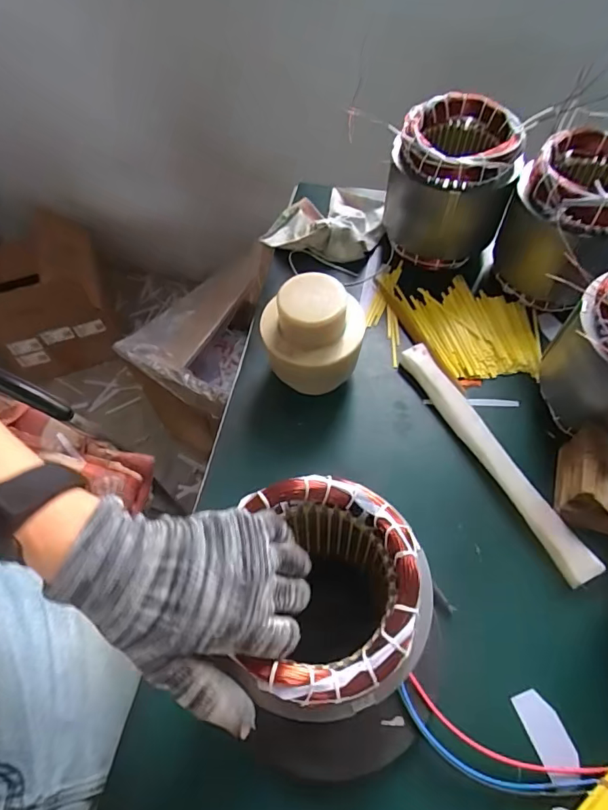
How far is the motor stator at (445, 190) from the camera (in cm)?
65.2
